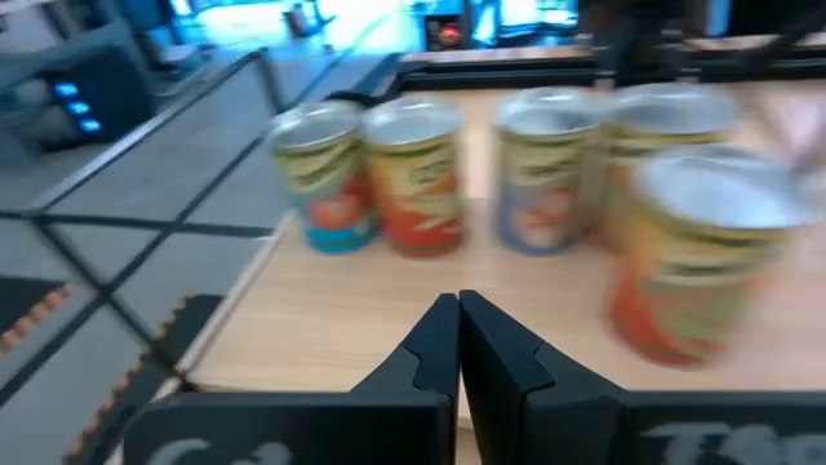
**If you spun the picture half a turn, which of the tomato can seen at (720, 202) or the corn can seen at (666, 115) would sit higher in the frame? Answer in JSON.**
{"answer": "the tomato can"}

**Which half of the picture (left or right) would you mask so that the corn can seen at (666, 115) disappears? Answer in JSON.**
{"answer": "right"}

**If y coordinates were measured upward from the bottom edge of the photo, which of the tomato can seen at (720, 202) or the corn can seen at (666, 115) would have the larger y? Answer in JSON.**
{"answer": "the corn can"}

